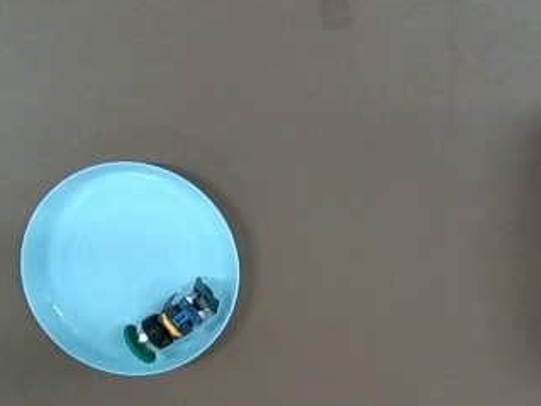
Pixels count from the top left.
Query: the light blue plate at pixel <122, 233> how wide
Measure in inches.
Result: 7.1 inches
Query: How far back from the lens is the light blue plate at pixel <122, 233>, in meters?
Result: 0.563 meters
